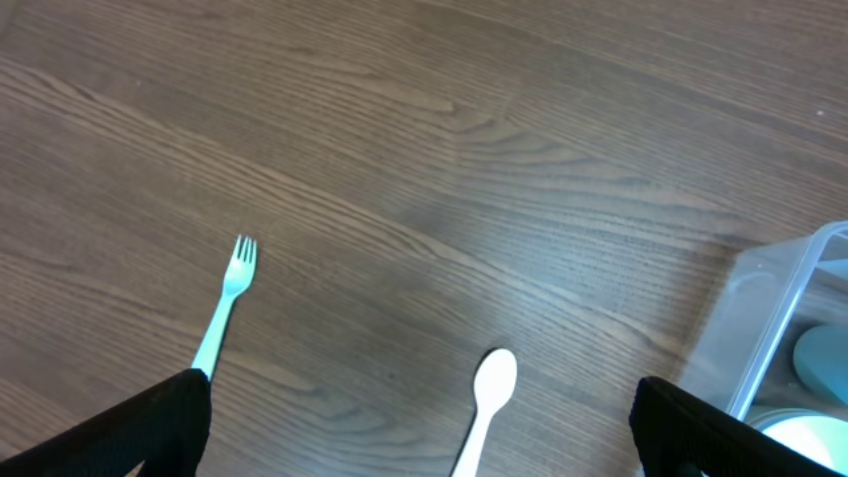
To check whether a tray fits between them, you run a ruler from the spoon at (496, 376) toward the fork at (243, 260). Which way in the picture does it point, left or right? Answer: Left
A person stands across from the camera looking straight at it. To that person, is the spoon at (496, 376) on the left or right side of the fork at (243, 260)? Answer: Left
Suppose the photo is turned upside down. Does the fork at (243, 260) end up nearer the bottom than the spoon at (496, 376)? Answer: Yes
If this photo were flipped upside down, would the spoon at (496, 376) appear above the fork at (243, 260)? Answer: Yes
